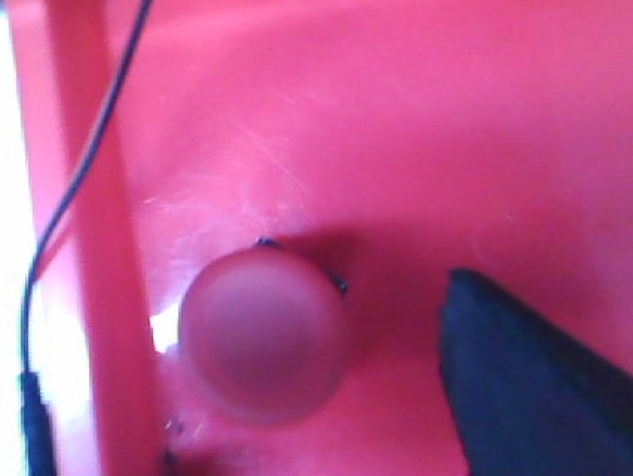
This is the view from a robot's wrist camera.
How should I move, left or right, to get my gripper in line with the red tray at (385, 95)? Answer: Right
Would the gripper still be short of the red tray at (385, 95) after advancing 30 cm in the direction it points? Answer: No
